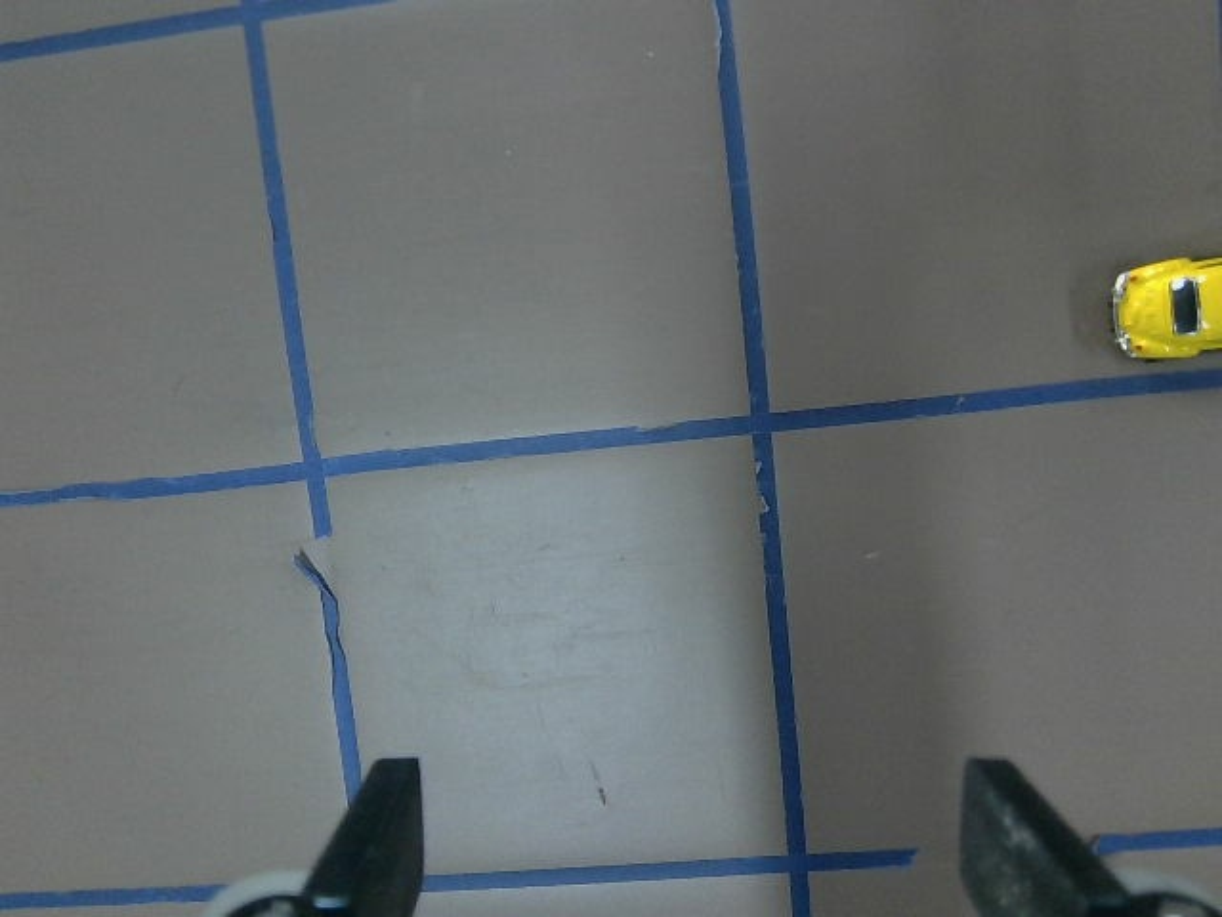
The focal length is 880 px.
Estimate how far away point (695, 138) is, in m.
0.456
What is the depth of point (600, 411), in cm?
47.2
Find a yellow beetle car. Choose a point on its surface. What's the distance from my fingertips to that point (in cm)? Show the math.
Where the fingertips would meet: at (684, 779), depth ≈ 16.0 cm
Yellow beetle car: at (1165, 300), depth ≈ 42.5 cm
Forward = object depth - fingertip depth = 42.5 - 16.0 = 26.5 cm
Right of the fingertips ≈ 25.2 cm
Down from the fingertips ≈ -13.4 cm
Straight-line distance = √(forward² + right² + down²) = √(26.5² + 25.2² + (-13.4)²) = 38.9 cm
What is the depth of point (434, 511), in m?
0.483
